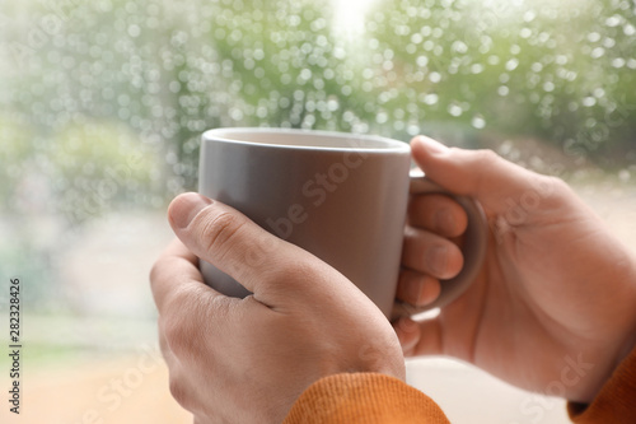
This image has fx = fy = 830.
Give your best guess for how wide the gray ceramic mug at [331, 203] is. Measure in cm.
7.7 cm or so.
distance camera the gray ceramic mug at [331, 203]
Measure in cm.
Close to 32.7 cm.
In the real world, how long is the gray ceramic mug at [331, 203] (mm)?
Somewhere around 120 mm.
